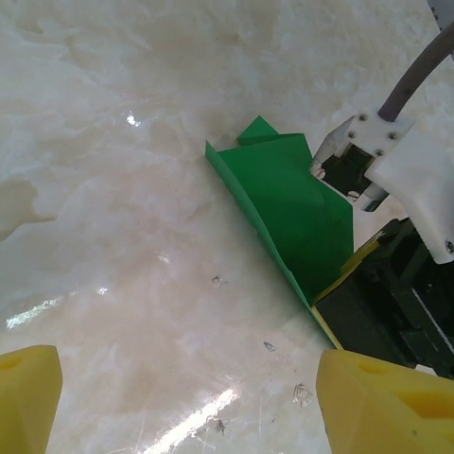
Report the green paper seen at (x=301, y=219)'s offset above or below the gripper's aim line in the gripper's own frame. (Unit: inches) Shift 1.6 in down.
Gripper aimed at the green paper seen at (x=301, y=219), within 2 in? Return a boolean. False
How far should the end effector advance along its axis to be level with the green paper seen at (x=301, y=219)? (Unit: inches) Around 7.0 in to go.
